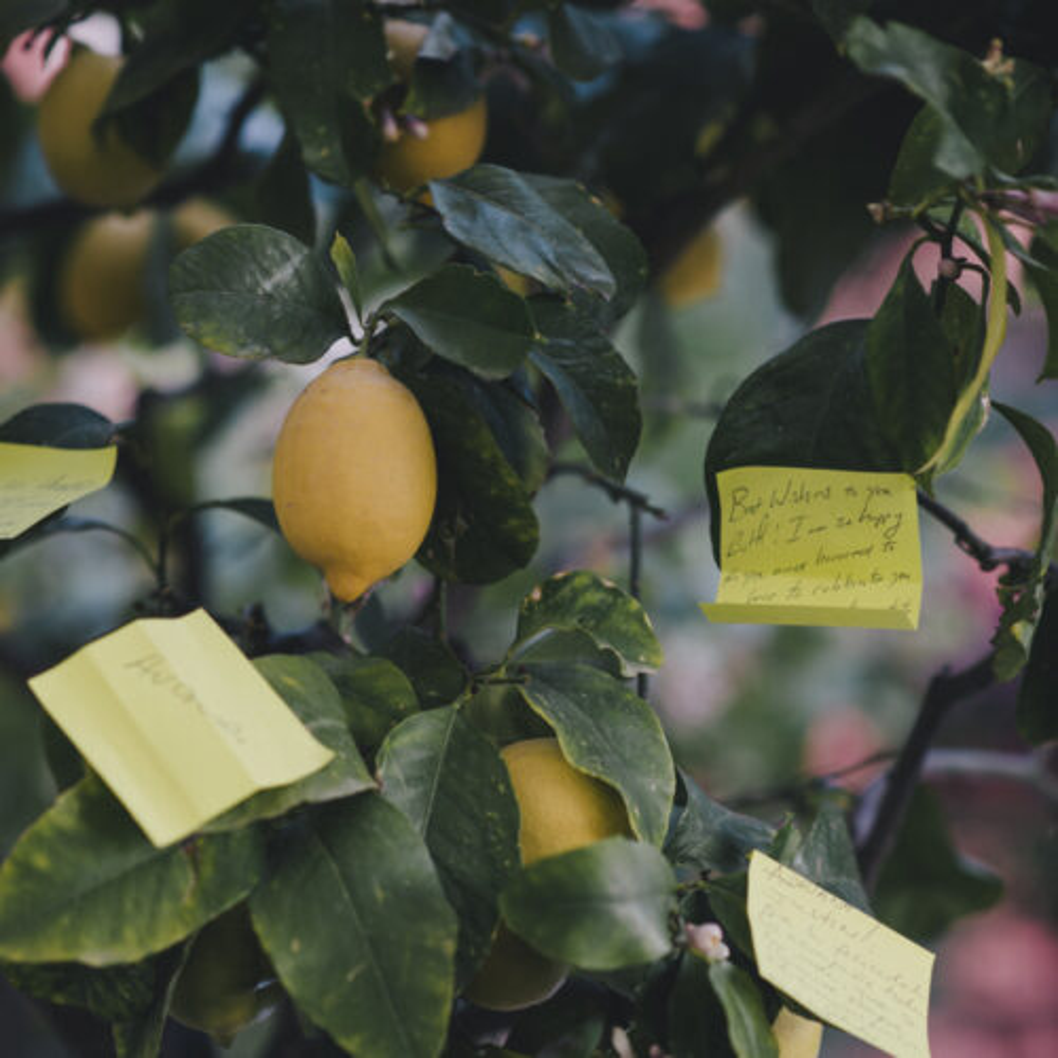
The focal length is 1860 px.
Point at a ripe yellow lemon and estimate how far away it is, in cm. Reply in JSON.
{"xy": [540, 836], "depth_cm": 68.9}
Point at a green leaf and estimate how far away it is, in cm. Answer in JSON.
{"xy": [458, 817], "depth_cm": 66.7}
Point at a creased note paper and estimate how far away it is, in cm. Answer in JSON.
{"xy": [176, 722], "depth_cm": 63.0}
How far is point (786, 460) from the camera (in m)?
0.763
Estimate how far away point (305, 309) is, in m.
0.718
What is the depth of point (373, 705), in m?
0.706
